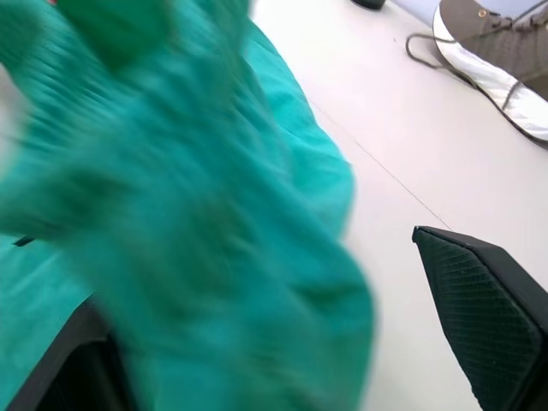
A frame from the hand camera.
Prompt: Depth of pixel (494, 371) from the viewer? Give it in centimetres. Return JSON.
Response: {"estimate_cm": 6.7}

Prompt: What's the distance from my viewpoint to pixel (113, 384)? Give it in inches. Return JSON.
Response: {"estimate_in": 2.7}

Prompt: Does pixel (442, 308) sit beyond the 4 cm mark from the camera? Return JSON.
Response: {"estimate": true}

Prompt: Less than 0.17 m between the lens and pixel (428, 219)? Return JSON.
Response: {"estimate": false}

